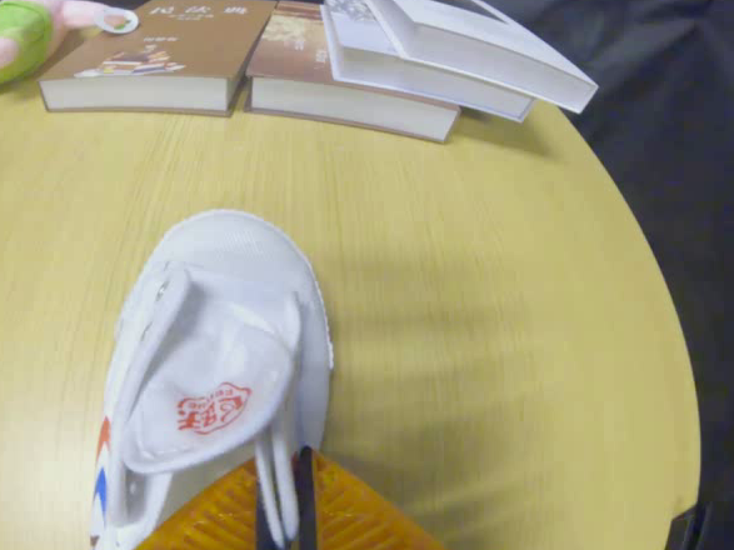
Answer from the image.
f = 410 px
Taking depth into account, the yellow wooden table at x=509, y=316 and the spot at x=150, y=366 are 21.2 cm apart.
The camera sees the spot at x=150, y=366 at a depth of 12.5 cm.
Between the yellow wooden table at x=509, y=316 and the spot at x=562, y=48, the one closer to the camera is the yellow wooden table at x=509, y=316.
Measured in 3D, the distance from the spot at x=484, y=296 to the spot at x=562, y=48 is 72.9 cm.
Measured from the camera, the spot at x=65, y=160 is 22.5 cm away.
The spot at x=397, y=100 sits 30.1 cm from the camera.
